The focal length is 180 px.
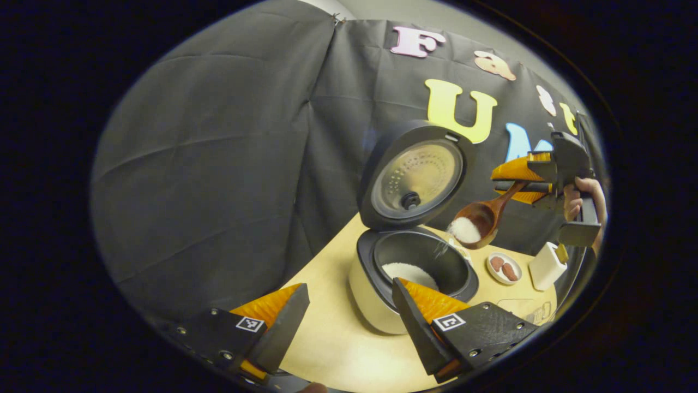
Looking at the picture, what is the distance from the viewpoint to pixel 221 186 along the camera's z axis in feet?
1.624

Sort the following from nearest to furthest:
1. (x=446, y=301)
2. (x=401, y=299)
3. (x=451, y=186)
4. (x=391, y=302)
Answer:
1. (x=446, y=301)
2. (x=401, y=299)
3. (x=391, y=302)
4. (x=451, y=186)

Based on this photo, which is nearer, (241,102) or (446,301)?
(446,301)

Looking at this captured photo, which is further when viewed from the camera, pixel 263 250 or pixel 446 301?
pixel 263 250

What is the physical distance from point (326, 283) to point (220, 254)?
1.630 feet

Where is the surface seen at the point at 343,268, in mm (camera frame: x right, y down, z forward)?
(-20, 212, 456)

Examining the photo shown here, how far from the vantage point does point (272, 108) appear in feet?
1.809

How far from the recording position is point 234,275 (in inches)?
23.88

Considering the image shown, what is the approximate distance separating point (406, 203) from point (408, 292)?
0.271 metres

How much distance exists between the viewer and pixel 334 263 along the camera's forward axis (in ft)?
1.533

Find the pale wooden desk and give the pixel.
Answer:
(338, 349)

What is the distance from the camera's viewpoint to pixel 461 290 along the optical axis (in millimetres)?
232

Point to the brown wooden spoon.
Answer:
[480,220]

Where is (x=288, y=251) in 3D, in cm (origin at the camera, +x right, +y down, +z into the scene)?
(-36.0, 32.3, 91.6)

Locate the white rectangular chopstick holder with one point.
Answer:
[545,266]

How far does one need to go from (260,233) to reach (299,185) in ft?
1.183

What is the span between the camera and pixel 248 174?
0.582 meters

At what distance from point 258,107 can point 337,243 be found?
637mm

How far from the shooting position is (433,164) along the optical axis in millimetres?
308

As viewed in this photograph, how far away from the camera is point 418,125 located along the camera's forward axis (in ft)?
0.725
